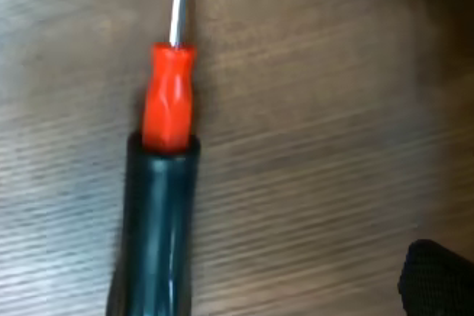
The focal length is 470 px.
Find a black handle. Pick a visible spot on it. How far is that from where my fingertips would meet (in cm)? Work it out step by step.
Where the fingertips would meet: pixel (181, 262), depth ≈ 9.5 cm
Black handle: pixel (151, 287), depth ≈ 11.6 cm
Forward = object depth − fingertip depth = 11.6 − 9.5 = 2.1 cm
Right of the fingertips ≈ -0.8 cm
Down from the fingertips ≈ 1.4 cm
Total distance = √(forward² + right² + down²) = √(2.1² + (-0.8)² + 1.4²) = 2.6 cm
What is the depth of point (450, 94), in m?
0.12
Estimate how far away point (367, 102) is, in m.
0.12
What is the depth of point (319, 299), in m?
0.14
